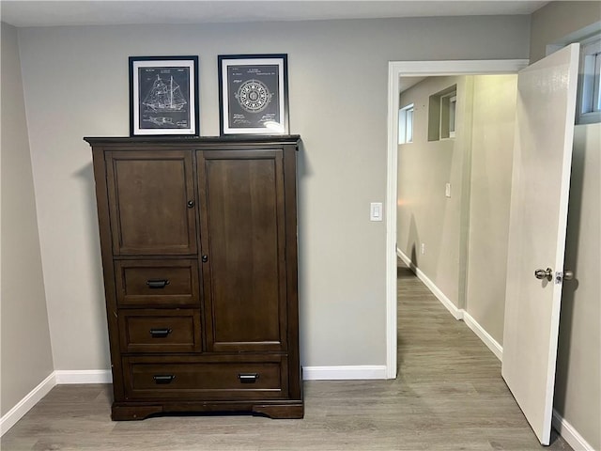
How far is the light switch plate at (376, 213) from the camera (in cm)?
275.2
